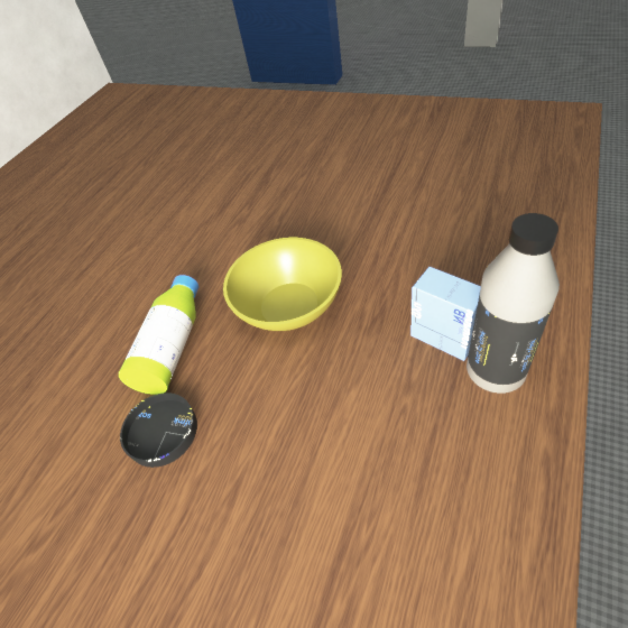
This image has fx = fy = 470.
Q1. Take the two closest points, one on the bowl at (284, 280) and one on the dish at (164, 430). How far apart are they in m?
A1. 0.10 m

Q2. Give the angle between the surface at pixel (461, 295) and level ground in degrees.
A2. 0 deg

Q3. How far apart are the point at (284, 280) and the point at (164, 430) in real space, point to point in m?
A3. 0.22 m

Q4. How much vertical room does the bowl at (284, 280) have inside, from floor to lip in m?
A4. 0.04 m

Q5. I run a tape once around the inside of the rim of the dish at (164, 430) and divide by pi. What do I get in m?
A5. 0.07 m

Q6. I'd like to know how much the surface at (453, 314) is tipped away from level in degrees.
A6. 90 deg

